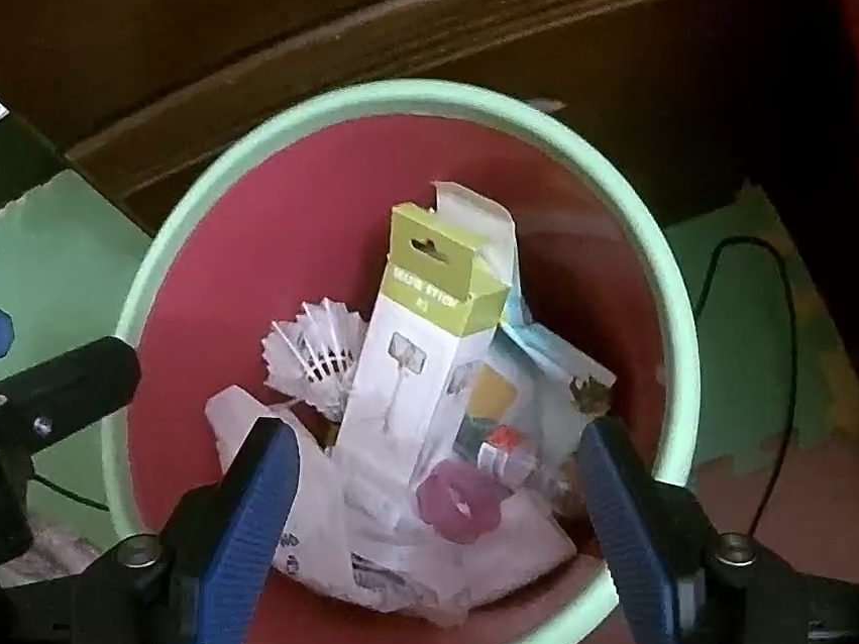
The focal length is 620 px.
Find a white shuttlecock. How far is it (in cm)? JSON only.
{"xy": [309, 355], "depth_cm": 34.9}
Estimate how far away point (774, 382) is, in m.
0.414
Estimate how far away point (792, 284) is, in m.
0.442
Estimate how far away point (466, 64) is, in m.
0.282
